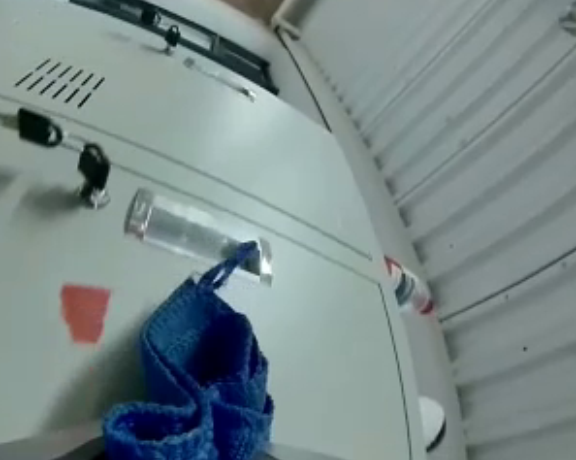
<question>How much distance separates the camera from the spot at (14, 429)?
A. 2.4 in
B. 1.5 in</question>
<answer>A</answer>
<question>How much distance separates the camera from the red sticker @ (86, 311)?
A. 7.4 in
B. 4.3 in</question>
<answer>B</answer>
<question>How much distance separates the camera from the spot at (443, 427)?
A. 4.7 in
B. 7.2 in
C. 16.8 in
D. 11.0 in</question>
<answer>D</answer>
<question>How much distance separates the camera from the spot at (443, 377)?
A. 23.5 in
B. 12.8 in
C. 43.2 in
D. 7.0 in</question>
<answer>C</answer>
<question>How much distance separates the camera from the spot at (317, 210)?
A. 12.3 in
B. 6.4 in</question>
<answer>A</answer>
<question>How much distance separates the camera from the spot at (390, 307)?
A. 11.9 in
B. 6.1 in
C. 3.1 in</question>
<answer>A</answer>
